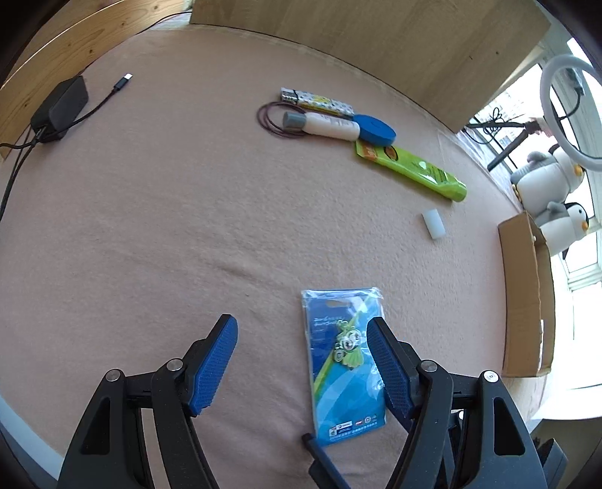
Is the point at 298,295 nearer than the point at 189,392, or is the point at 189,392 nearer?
the point at 189,392

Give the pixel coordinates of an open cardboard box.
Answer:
(526, 293)

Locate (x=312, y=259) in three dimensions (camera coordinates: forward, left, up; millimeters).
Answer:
(158, -8, -2)

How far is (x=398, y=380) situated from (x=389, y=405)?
0.331ft

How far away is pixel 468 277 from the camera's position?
0.710 feet

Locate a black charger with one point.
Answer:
(60, 105)

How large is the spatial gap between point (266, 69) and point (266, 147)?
14.1 centimetres

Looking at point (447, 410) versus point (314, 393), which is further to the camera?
point (314, 393)

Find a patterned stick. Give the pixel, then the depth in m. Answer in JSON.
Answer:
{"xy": [319, 99], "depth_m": 0.200}

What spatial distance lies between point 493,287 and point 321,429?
0.933 ft

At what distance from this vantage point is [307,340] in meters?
0.14

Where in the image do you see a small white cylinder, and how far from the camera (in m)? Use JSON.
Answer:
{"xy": [433, 223], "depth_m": 0.203}

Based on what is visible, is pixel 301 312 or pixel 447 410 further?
pixel 301 312

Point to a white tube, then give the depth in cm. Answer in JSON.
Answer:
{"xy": [327, 125], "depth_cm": 18.0}

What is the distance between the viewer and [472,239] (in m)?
0.24

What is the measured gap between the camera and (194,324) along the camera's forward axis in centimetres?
12.1

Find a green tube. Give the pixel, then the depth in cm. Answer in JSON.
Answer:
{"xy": [413, 169], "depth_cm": 21.0}

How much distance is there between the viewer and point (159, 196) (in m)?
0.13

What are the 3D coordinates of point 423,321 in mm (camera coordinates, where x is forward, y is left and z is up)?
(176, -106, -57)

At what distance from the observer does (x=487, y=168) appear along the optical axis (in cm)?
35.4

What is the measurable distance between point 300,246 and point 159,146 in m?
0.14

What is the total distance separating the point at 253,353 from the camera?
128 millimetres

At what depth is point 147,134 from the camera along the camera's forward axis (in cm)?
14.1
